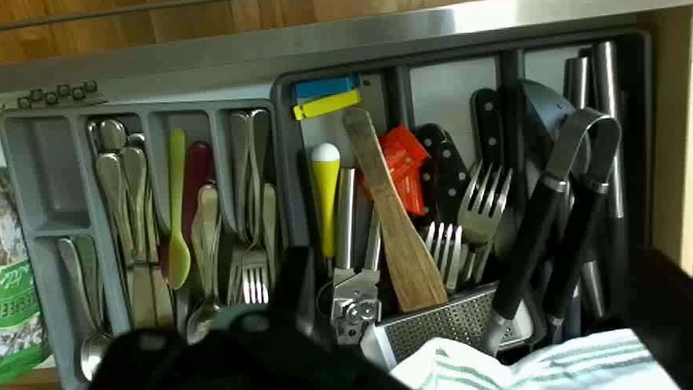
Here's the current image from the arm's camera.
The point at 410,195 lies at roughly 0.54 m from the camera.
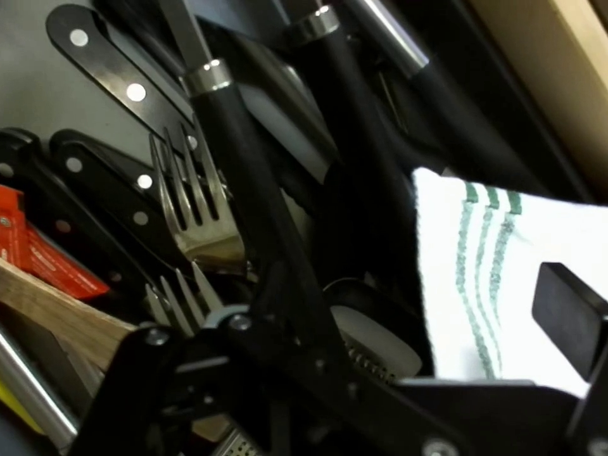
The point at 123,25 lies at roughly 0.22 m from the camera.
